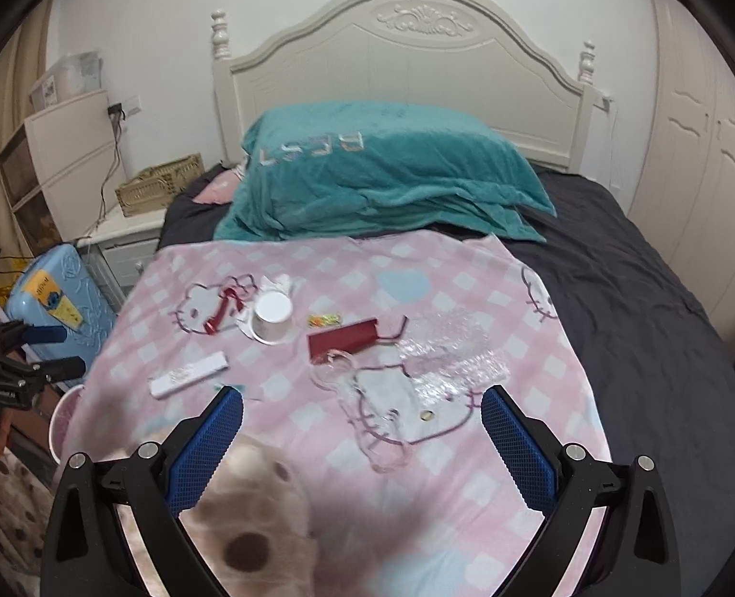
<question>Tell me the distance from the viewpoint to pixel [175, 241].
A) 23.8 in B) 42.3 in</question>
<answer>A) 23.8 in</answer>
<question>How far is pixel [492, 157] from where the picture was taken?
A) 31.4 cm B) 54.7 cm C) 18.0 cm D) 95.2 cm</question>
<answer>B) 54.7 cm</answer>
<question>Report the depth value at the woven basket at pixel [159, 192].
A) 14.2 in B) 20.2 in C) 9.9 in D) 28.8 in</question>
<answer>D) 28.8 in</answer>
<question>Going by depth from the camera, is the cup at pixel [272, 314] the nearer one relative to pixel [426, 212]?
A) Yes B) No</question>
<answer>A) Yes</answer>
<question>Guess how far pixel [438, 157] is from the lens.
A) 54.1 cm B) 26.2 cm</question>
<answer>A) 54.1 cm</answer>
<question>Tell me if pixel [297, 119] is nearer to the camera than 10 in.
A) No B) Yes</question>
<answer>A) No</answer>
